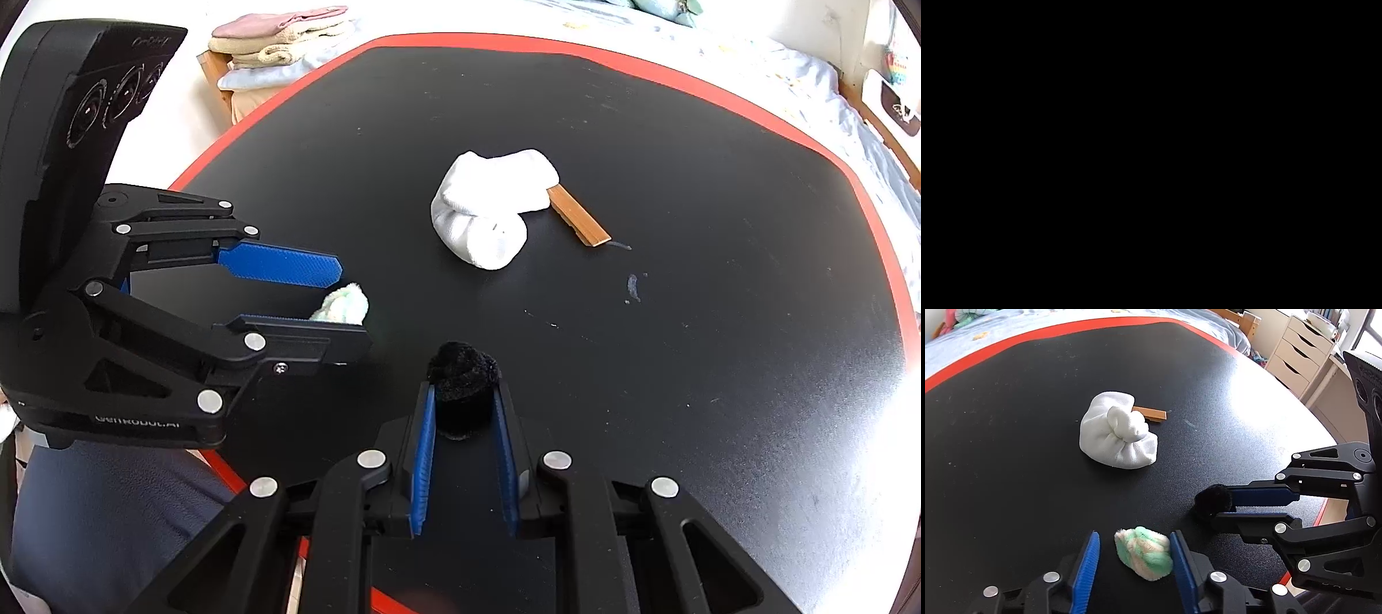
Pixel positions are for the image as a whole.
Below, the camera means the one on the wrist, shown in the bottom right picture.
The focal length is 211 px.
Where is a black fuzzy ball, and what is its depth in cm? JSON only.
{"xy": [1213, 498], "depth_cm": 13.2}
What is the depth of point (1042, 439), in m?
0.161
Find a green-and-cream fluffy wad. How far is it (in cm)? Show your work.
Position in the image: (1144, 552)
Edge pixels: (1139, 526), (1148, 581)
Span in the image = sqrt((1148 - 1139)**2 + (581 - 526)**2) = 56 px
True span ~ 3.3 cm
Distance from the camera = focal length * true span / span in the image = 211 * 3.3 / 56 = 12.4 cm
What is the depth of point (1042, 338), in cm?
27.4
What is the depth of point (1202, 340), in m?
0.342
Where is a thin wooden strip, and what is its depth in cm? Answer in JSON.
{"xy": [1153, 412], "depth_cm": 18.6}
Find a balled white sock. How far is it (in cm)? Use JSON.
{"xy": [1117, 430], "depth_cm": 12.8}
